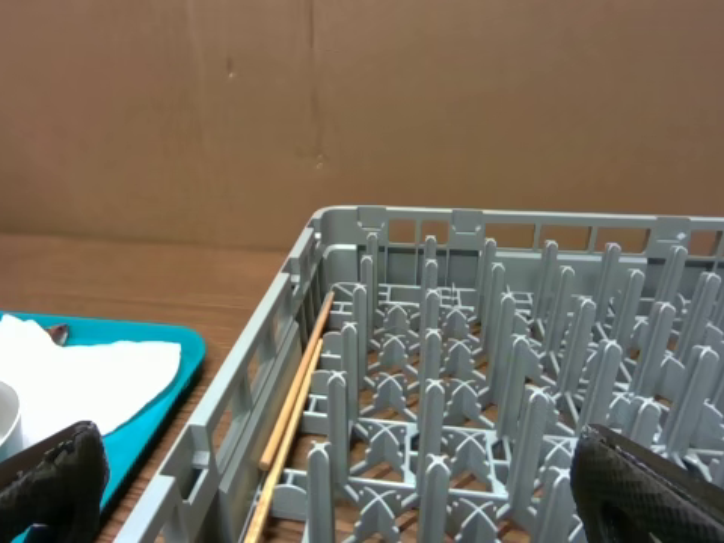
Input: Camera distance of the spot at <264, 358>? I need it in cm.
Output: 31.7
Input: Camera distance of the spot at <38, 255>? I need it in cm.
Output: 65.4
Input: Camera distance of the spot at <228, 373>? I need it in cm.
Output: 25.1
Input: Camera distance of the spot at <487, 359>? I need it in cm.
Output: 43.6
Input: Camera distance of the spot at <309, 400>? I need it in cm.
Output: 36.8
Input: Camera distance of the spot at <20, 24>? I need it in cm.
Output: 58.7
